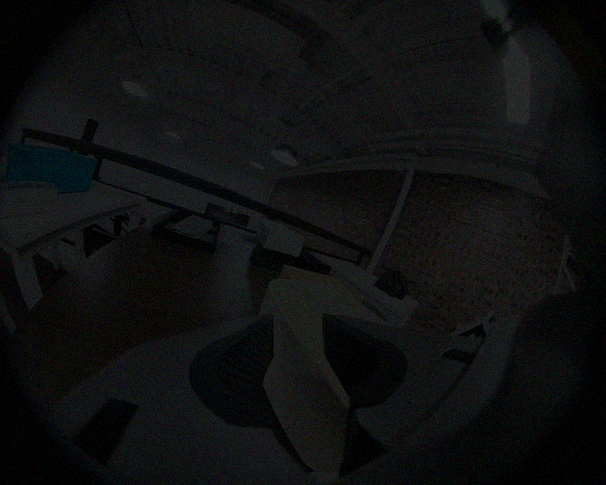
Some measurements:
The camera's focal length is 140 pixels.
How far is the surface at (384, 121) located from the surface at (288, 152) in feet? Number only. 5.9
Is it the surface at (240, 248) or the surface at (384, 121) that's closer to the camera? surface at (240, 248)
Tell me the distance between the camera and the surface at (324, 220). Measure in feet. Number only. 10.8
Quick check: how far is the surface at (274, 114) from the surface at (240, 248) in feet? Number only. 12.3
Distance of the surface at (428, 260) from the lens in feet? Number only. 4.8
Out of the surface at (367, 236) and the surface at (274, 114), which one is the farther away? surface at (274, 114)
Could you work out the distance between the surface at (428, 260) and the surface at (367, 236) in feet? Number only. 3.4
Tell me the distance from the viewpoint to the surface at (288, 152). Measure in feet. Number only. 7.7
